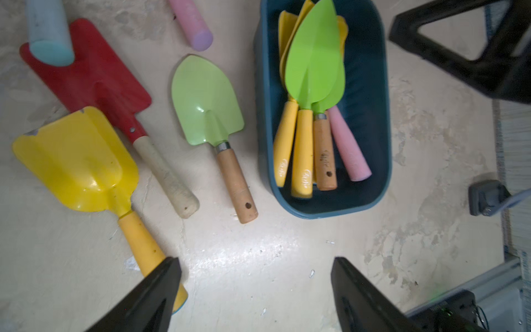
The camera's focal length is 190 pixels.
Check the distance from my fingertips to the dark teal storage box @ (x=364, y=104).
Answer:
About 9.8 inches from the dark teal storage box @ (x=364, y=104).
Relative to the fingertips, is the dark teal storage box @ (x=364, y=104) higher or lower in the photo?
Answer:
The dark teal storage box @ (x=364, y=104) is higher in the photo.
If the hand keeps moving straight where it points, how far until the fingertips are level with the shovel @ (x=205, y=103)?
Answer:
The shovel @ (x=205, y=103) is 6.4 inches ahead.
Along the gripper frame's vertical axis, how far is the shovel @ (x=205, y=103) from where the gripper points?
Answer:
The TCP, moving up or down in the end effector's frame to center on the shovel @ (x=205, y=103), needs to go 1.8 inches up.
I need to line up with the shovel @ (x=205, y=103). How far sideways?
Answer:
Something like 2.4 inches left.
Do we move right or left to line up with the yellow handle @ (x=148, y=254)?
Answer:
I'm going with left.
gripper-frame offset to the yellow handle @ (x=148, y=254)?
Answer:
The hand-frame displacement from the fingertips to the yellow handle @ (x=148, y=254) is 4.1 inches left, 2.7 inches down and 2.4 inches forward.
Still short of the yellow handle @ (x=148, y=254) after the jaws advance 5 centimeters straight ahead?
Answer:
Yes
